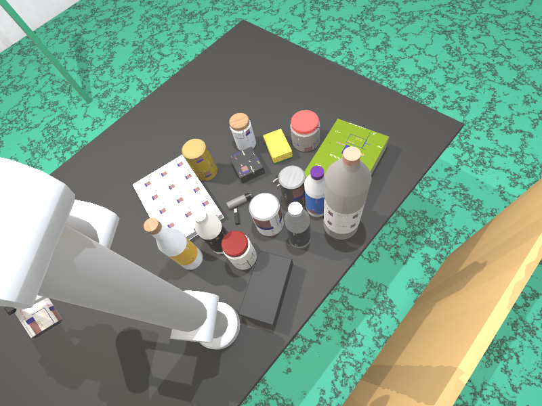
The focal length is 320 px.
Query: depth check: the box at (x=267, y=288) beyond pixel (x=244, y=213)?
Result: No
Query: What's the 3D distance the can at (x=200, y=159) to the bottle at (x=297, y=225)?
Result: ~335mm
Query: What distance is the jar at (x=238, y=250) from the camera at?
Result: ~708mm
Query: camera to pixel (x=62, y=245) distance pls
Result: ~243mm
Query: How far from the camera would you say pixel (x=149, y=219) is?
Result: ~638mm
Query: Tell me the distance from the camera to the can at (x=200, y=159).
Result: ~847mm
